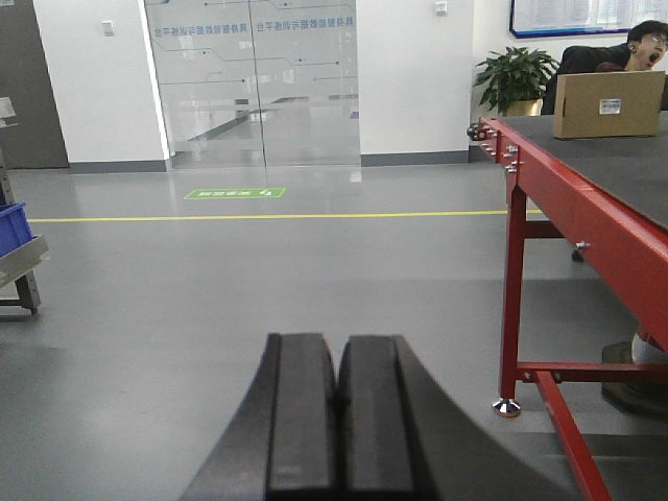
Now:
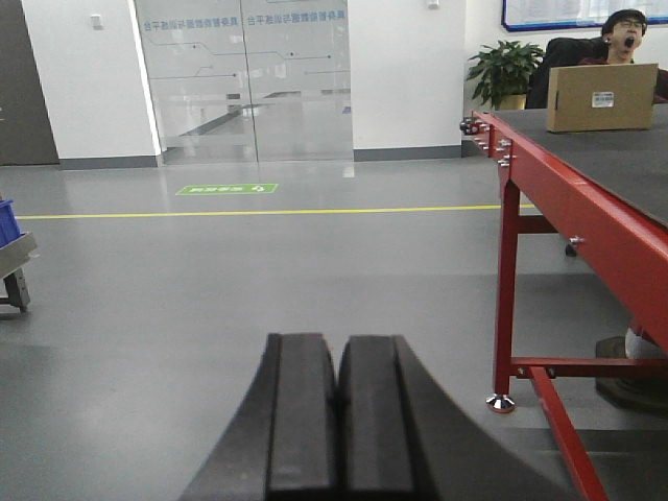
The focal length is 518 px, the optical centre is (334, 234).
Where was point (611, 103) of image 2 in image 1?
[618, 110]
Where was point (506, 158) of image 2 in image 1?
[514, 163]
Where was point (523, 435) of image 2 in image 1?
[529, 440]
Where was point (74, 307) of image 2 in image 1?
[84, 309]
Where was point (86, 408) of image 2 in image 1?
[95, 409]
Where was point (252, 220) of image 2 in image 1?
[259, 224]
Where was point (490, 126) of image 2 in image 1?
[497, 132]
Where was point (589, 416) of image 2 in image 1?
[595, 421]
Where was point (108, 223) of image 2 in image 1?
[117, 227]
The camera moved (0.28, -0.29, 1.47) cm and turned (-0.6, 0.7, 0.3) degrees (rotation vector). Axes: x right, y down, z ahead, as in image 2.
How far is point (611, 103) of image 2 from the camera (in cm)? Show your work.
Same point in image 1: (618, 110)
Lens distortion: small
Without the rotation = (618, 110) rotated by (0.6, -0.7, -0.3) degrees = (610, 104)
Shift in x = 610 - 611 = -1 px, too small to triangulate
Depth ≈ 128.9 cm
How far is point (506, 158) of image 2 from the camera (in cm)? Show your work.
Same point in image 1: (514, 163)
Lens distortion: small
Without the rotation = (514, 163) rotated by (0.6, -0.7, -0.3) degrees = (507, 157)
Shift in x = 507 - 506 = 1 px, too small to triangulate
Depth ≈ 130.1 cm
